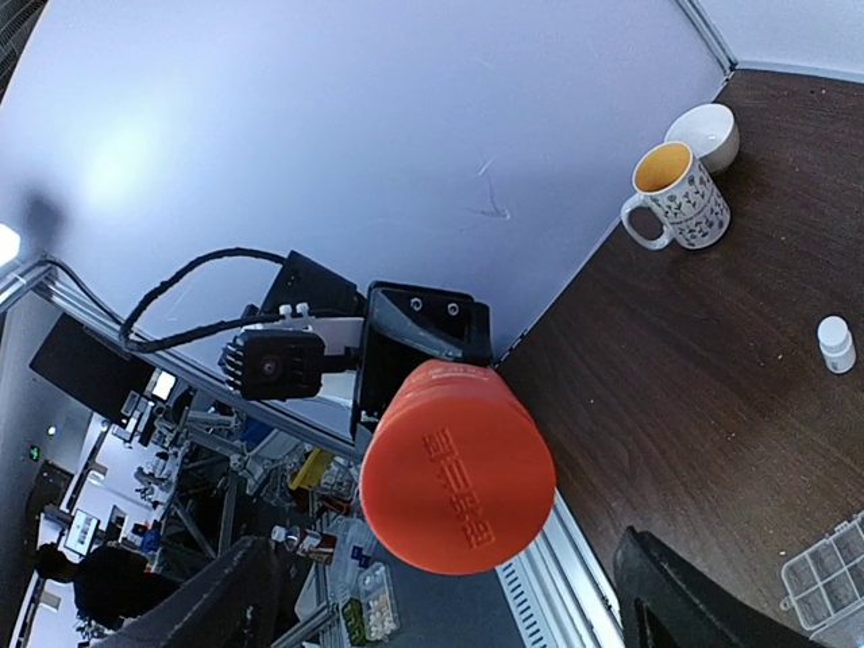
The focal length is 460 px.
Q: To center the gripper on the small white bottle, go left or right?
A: right
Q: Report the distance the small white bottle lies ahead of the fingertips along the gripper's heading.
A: 19.6 cm
